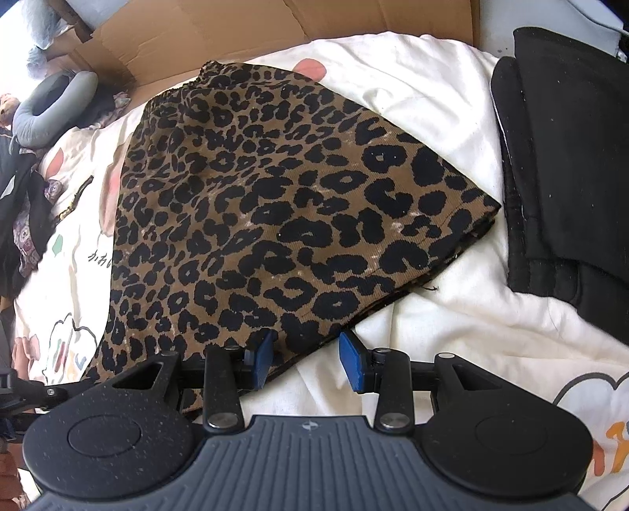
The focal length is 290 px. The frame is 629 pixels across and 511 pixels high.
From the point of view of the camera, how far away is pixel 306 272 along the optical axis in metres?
0.18

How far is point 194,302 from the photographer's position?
0.626ft

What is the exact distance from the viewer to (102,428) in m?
0.04

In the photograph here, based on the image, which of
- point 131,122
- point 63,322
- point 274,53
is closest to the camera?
point 63,322

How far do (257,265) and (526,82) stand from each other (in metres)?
0.27

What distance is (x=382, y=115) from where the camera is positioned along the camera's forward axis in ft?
0.71

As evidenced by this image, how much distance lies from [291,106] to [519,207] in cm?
21.2

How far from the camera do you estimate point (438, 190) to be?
0.17 m

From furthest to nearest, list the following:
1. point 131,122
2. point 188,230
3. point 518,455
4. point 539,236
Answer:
point 131,122, point 188,230, point 539,236, point 518,455

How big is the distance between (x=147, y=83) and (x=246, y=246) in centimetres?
65.2

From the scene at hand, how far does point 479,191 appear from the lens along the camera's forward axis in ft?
0.49

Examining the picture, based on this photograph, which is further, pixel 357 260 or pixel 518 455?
pixel 357 260

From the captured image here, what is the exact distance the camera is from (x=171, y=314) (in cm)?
19.6

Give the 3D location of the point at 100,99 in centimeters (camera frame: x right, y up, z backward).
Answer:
(-51.7, 40.3, -48.7)

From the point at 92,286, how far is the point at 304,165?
0.901 ft

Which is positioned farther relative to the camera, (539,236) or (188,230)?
(188,230)

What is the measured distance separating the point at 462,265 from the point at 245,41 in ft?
1.48

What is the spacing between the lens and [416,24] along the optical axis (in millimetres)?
238

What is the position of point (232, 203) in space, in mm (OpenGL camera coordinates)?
(-58, 45, -210)

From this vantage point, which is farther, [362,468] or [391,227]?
[391,227]

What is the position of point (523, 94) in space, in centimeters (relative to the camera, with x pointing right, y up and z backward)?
(17.4, 13.8, -15.8)

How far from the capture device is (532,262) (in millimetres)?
138

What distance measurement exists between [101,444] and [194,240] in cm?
19.5
